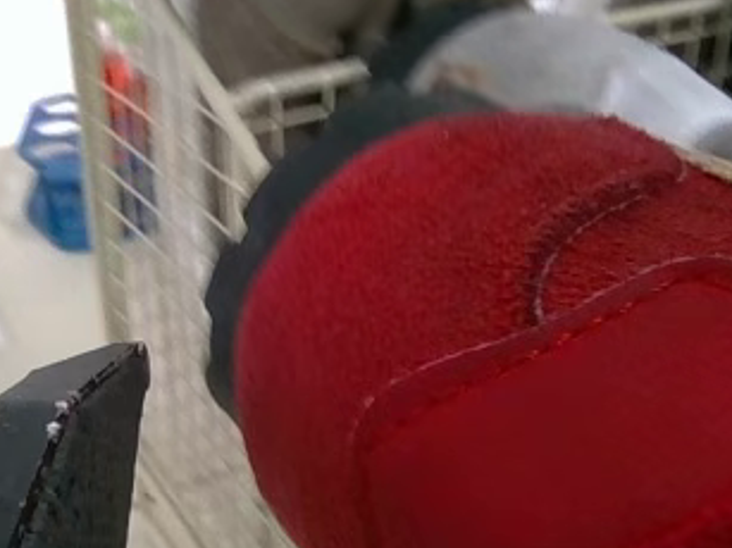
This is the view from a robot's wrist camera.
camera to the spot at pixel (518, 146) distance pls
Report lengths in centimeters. 10cm
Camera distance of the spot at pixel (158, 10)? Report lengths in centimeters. 20cm
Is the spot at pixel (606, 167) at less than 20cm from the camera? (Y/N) Y
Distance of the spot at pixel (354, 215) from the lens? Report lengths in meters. 0.09m
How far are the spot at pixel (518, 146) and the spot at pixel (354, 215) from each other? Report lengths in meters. 0.02m
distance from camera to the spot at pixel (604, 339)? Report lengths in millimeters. 69mm
